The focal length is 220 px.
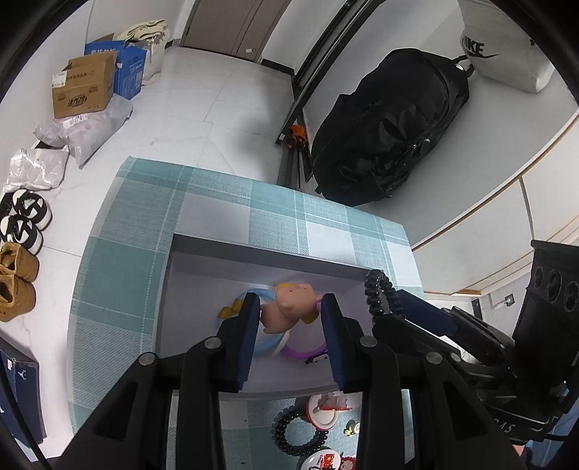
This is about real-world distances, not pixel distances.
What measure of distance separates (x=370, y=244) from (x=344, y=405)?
0.22m

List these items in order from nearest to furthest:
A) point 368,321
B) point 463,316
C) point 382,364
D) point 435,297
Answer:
point 382,364, point 463,316, point 368,321, point 435,297

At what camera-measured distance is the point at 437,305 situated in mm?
1034

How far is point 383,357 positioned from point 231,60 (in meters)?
2.33

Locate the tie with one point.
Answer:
(376, 289)

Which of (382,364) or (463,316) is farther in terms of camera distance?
(463,316)

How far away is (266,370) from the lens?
16.6 cm

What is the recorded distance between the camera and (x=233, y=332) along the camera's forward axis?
0.09 m

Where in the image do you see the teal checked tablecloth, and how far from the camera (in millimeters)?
(119, 274), 147 millimeters

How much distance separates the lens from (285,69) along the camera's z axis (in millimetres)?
1754

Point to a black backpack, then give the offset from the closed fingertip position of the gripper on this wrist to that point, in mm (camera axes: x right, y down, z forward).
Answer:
(391, 125), offset (195, -265, 217)

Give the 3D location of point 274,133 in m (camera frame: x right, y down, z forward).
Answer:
(-0.080, -0.609, 1.096)

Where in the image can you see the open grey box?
[260, 253]

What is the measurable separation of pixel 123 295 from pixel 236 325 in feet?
0.40

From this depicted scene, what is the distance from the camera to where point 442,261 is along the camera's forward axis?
1.792 ft

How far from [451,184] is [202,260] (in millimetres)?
466

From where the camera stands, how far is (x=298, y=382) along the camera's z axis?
17.1 centimetres

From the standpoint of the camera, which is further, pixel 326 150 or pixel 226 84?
pixel 226 84

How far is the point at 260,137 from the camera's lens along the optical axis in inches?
40.65

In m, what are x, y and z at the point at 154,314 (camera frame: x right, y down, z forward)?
(-0.108, 0.055, 0.149)

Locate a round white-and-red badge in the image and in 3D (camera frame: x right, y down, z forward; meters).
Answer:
[325, 412], at (0.032, 0.148, 0.157)

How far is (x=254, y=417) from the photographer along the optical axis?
0.467ft
